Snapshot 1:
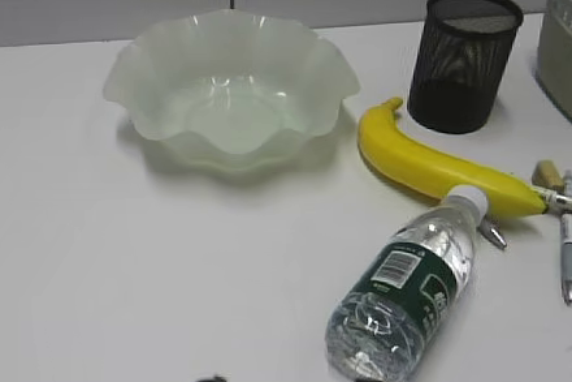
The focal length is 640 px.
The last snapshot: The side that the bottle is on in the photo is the right.
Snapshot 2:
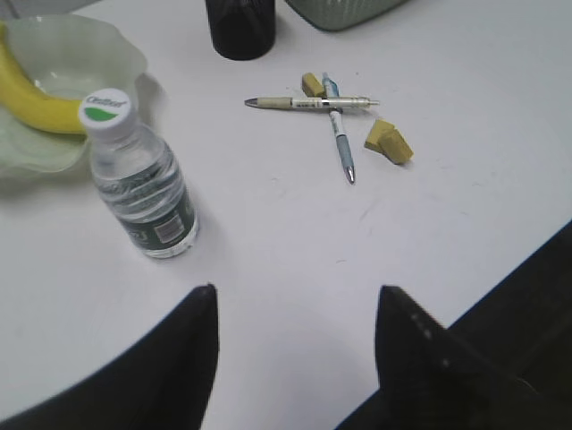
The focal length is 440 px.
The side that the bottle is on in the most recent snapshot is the left.
